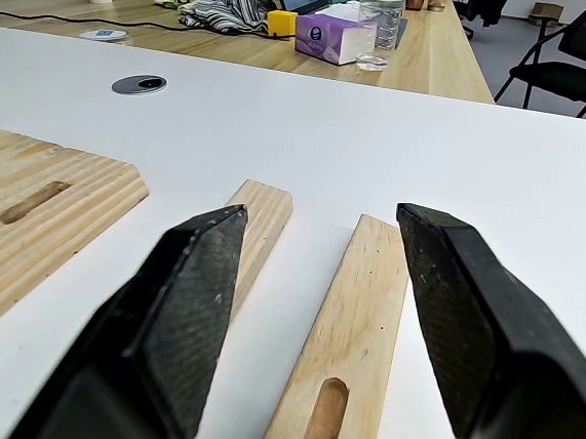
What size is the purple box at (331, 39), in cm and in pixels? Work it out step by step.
Real size ≈ 14.7 cm
Endpoints: (295, 31), (371, 49)
Apparent size = √((371 − 295)² + (49 − 31)²) = 78 px
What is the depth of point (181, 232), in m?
0.07
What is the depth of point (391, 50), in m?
0.55
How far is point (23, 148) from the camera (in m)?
0.22
